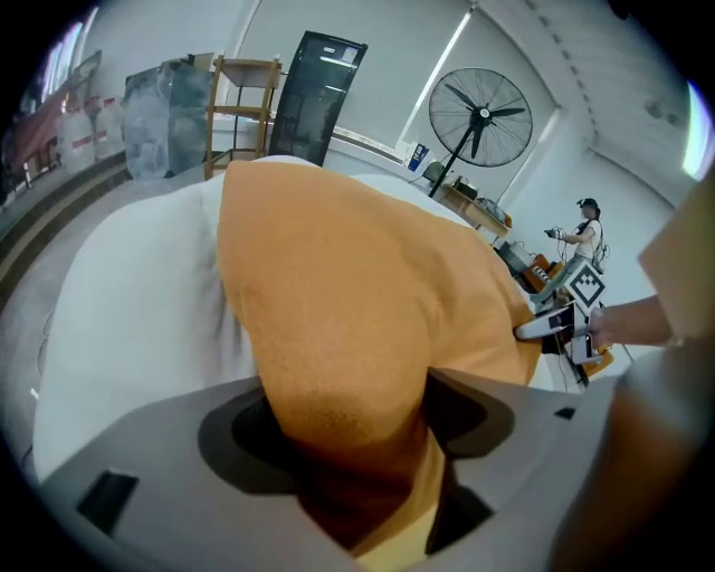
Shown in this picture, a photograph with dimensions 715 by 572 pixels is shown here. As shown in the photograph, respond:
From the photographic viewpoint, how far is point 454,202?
4.618 ft

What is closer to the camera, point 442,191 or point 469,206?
point 469,206

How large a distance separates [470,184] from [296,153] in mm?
1967

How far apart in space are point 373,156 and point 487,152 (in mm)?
951

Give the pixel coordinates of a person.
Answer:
[581,229]

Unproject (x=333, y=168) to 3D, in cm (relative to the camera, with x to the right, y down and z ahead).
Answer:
(-21.8, -110.8, 135.8)

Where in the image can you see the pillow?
(346, 292)

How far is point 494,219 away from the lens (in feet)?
4.507

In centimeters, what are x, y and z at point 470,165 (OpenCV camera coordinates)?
(137.5, -147.9, 154.5)

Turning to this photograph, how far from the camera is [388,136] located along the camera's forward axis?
1.341m

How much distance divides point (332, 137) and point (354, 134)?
0.315 metres

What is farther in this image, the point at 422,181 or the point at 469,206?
the point at 422,181

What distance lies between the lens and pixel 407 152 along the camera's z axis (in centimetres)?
144.1

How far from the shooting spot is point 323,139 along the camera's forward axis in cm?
86.7

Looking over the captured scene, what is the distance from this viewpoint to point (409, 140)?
4.471ft

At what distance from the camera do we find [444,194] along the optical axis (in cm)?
152.6

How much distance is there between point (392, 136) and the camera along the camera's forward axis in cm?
134.2

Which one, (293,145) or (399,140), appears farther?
(399,140)

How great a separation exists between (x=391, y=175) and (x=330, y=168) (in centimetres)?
60.0
